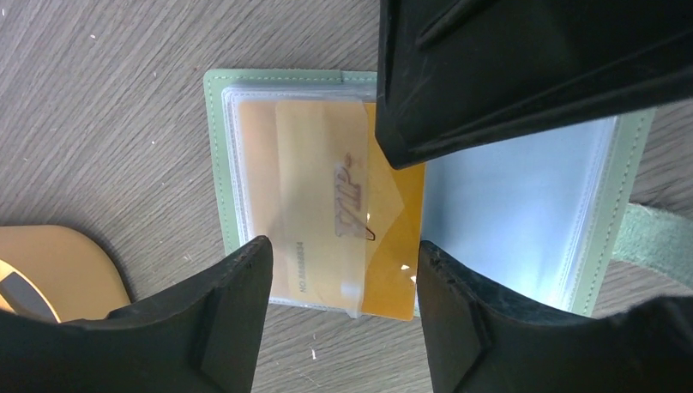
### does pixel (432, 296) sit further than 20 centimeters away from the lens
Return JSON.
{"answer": false}

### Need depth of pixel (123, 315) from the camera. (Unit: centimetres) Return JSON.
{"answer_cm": 7.5}

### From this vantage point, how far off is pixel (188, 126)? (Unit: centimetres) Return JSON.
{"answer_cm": 17.1}

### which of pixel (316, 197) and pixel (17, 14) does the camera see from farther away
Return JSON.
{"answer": "pixel (17, 14)"}

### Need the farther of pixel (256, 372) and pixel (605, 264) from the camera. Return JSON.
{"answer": "pixel (256, 372)"}

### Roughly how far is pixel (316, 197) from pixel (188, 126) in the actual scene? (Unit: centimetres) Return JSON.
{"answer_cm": 7.7}

